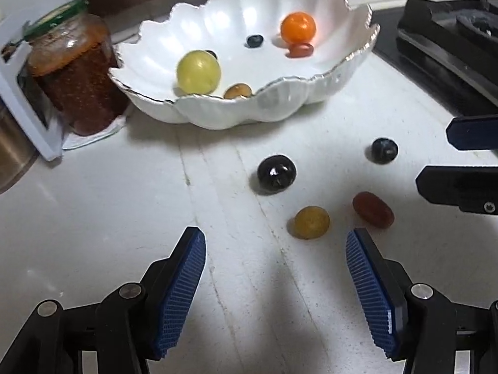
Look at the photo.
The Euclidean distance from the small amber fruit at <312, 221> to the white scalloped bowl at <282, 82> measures 9.2 cm.
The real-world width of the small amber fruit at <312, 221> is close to 2.3 cm.
